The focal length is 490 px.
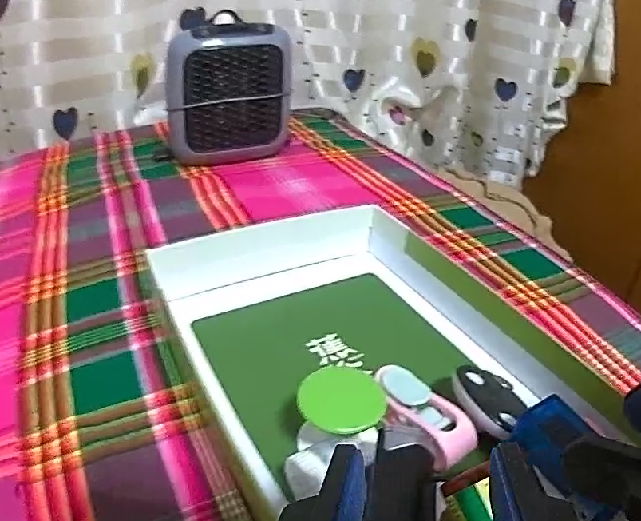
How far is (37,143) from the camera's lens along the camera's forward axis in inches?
24.49

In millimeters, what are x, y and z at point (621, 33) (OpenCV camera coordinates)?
(573, -493, 791)

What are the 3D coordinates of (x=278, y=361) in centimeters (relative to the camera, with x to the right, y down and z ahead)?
(-2.1, 4.8, 23.4)

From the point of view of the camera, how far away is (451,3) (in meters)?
0.764

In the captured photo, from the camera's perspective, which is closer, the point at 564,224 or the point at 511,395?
the point at 511,395

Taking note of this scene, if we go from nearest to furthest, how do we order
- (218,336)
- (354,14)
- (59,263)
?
(218,336)
(59,263)
(354,14)

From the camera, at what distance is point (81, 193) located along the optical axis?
401 millimetres

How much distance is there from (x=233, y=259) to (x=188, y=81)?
222mm

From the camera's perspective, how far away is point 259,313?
266mm

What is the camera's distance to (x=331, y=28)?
773mm

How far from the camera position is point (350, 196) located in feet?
1.349

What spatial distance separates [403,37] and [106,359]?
0.784 meters

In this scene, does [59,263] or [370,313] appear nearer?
[370,313]

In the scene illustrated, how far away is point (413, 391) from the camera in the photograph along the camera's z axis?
0.628ft

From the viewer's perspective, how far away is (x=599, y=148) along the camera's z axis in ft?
2.957

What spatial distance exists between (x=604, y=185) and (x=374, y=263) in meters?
0.834

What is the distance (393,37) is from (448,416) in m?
0.792
